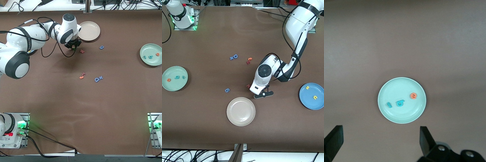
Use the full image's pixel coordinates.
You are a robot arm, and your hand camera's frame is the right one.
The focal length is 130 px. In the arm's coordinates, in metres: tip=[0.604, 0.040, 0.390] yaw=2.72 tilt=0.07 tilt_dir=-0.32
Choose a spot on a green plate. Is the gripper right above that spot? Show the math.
Green plate: at (397, 87)
Spot straight below the gripper: (394, 84)
Error right in the image ~ 0.012 m
Error up in the image ~ -0.013 m
Image right, in the arm's axes = (cos(yaw), sin(yaw)) = (cos(2.72), sin(2.72)) = (-0.912, 0.409)
Image up, in the arm's axes = (-sin(yaw), cos(yaw)) = (-0.409, -0.912)
Move = error right * image right + error up * image up = 0.012 * (-0.912, 0.409) + (-0.013) * (-0.409, -0.912) = (-0.006, 0.017) m
Goal = tip + move = (0.604, 0.040) + (-0.006, 0.017) = (0.598, 0.057) m
Distance to move = sqrt((-0.006)**2 + 0.017**2) = 0.018 m
Lined up (within 0.02 m)? 0.018 < 0.02, so yes
